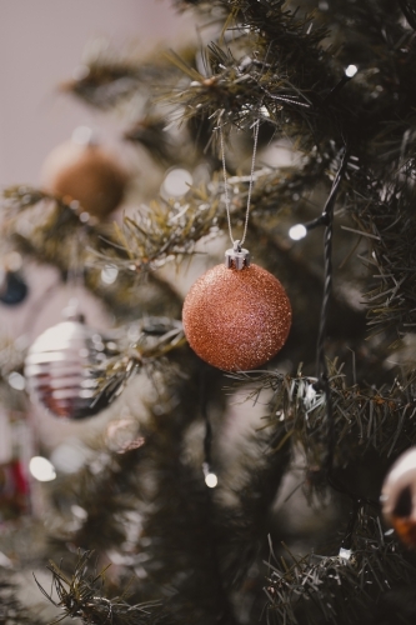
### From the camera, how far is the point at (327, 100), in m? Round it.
Around 0.43 m.

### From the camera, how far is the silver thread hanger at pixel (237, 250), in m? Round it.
Around 0.43 m.

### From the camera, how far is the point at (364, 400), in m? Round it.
Around 0.41 m.

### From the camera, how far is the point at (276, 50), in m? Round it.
Around 0.42 m.

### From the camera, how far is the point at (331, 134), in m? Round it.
Around 0.44 m.

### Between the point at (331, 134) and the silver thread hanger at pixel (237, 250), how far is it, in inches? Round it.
~3 in

